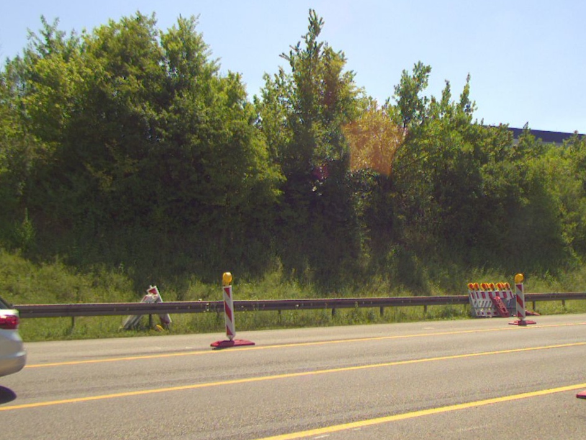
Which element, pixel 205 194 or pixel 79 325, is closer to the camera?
pixel 79 325

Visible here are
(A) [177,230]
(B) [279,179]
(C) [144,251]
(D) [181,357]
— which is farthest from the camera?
(B) [279,179]

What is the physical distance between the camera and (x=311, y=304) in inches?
741

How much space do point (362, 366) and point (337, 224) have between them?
60.1 feet

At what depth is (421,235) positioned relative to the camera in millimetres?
30139

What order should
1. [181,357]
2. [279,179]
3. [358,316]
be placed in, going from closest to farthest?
[181,357]
[358,316]
[279,179]

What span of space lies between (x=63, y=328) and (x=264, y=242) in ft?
36.8

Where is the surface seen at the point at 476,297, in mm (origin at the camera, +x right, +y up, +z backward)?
(6673, -2699, -22034)

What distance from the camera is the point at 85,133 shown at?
23.6 meters

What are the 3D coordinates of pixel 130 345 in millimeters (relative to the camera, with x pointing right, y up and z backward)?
(-3414, -2558, -12927)

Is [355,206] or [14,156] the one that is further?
[355,206]

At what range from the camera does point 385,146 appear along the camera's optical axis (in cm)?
3097

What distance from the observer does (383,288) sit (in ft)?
80.3

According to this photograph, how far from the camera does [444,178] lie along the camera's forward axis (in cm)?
3394

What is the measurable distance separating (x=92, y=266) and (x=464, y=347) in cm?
1271

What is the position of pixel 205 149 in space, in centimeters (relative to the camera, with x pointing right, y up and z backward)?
(-344, 267, -2485)

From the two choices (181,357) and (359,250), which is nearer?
(181,357)

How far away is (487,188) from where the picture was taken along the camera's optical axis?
3152cm

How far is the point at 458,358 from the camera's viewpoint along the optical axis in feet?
35.0

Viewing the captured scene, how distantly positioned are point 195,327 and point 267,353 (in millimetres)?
5654

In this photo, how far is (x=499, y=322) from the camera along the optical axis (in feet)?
61.3

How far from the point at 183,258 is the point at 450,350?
12883 millimetres

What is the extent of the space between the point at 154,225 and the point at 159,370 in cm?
1491
